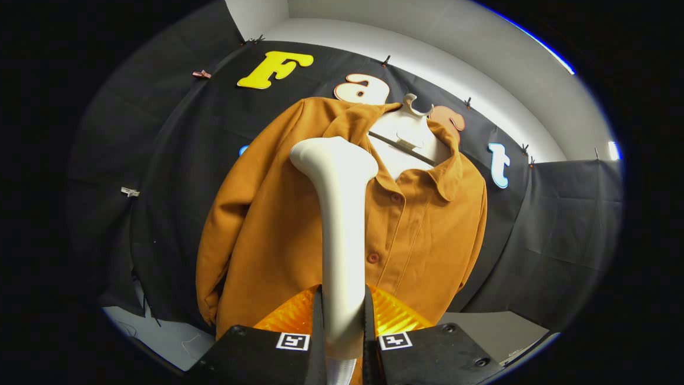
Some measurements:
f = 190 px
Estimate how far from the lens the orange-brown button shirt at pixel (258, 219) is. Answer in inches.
8.5
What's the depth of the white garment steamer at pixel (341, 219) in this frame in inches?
5.0
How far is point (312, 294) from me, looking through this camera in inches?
4.4
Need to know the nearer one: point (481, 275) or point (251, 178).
point (251, 178)
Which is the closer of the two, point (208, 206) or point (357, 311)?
point (357, 311)
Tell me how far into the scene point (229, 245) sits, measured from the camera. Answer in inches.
8.2
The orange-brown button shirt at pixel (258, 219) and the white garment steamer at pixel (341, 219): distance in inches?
5.3
